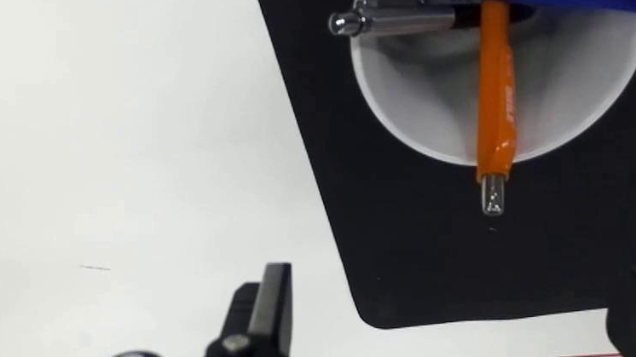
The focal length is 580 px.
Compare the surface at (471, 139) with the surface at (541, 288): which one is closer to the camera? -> That's the surface at (471, 139).
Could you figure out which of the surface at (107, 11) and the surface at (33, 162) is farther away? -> The surface at (33, 162), by depth.
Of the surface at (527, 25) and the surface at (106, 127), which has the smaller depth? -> The surface at (527, 25) is nearer the lens.
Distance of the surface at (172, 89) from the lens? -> Roughly 0.314 metres.
